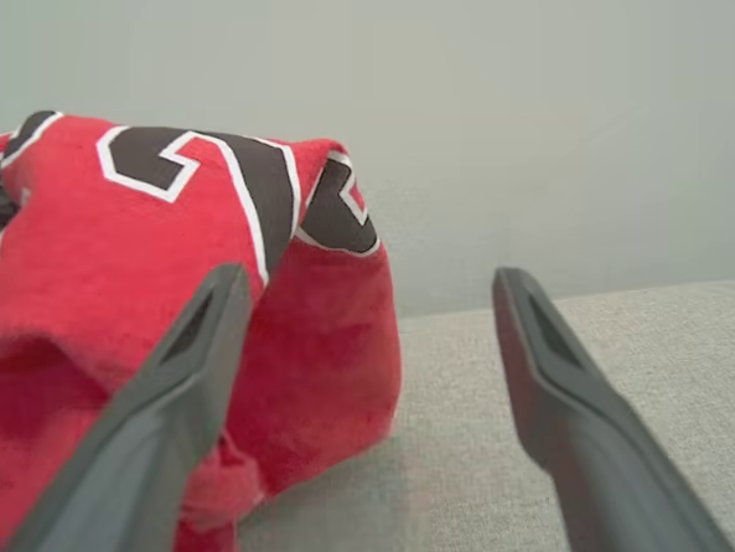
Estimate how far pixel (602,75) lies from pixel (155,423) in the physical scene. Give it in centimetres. 58.8
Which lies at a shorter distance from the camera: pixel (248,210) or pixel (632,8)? pixel (248,210)
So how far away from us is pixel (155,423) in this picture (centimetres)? 7.7
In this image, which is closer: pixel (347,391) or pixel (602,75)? pixel (347,391)
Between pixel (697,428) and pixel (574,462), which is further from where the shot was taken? pixel (697,428)
